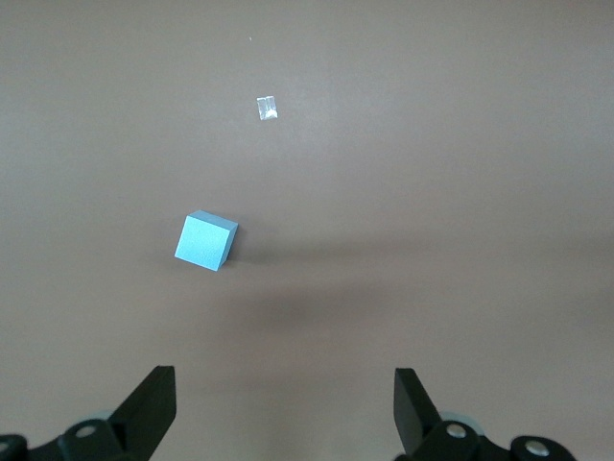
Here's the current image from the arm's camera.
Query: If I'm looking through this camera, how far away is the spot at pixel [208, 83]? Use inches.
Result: 20.2 in
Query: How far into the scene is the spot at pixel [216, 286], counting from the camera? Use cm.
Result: 56.9 cm
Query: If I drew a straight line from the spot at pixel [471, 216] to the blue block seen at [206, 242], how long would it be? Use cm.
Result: 38.4 cm
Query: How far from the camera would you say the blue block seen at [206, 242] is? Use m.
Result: 0.500 m
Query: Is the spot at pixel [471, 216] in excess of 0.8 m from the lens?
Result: no
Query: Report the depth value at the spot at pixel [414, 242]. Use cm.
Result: 55.7 cm
